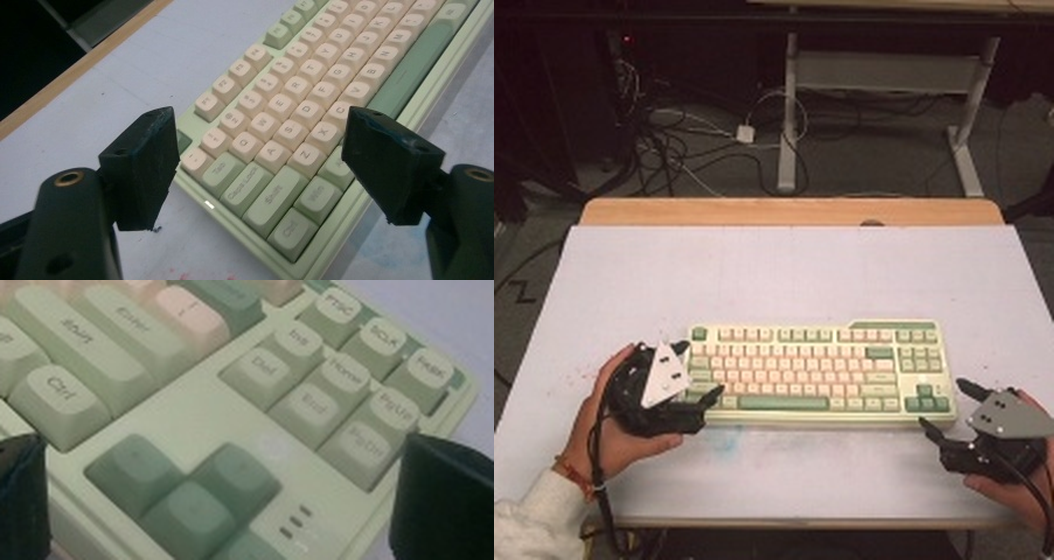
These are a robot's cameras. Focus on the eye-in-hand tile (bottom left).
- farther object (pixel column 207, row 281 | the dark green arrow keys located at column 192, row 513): Pixel column 207, row 281
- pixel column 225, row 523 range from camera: 13 cm
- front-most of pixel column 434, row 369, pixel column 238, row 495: Pixel column 238, row 495
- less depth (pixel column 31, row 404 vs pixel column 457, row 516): Pixel column 457, row 516
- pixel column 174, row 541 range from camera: 13 cm
